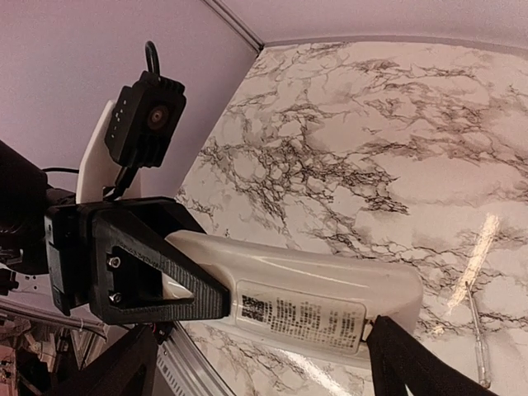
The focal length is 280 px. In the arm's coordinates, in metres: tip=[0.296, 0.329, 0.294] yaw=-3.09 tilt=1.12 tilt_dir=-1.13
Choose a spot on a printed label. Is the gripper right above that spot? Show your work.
Printed label: at (301, 319)
Going straight down, the gripper lands at: (293, 338)
Error right in the picture: about 0.006 m
Error up in the picture: about 0.008 m
Picture right, in the arm's axes = (cos(yaw), sin(yaw)) = (cos(-3.09), sin(-3.09)) = (-0.999, -0.052)
Picture up, in the arm's axes = (-sin(yaw), cos(yaw)) = (0.052, -0.999)
Move = error right * picture right + error up * picture up = 0.006 * (-0.999, -0.052) + 0.008 * (0.052, -0.999) = (-0.006, -0.008) m
New position = tip + move = (0.296, 0.329) + (-0.006, -0.008) = (0.290, 0.321) m
Length of the move = sqrt((-0.006)^2 + (-0.008)^2) = 0.010 m
Lined up (within 0.02 m)? 0.010 < 0.02, so yes
